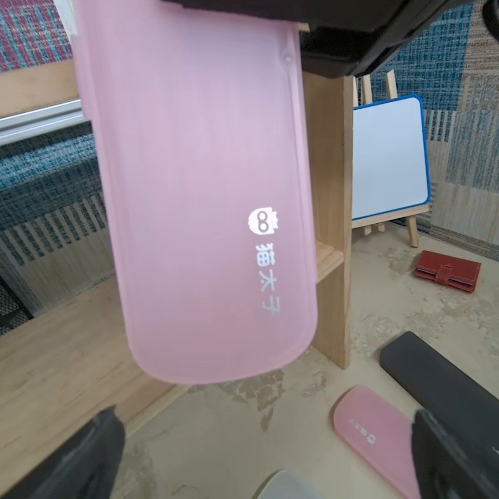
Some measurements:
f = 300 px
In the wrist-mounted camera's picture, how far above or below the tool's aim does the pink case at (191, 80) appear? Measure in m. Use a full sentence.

On the wrist cam picture, the pink case at (191, 80) is away from where the fingers aim, vertically, by 0.09 metres up.

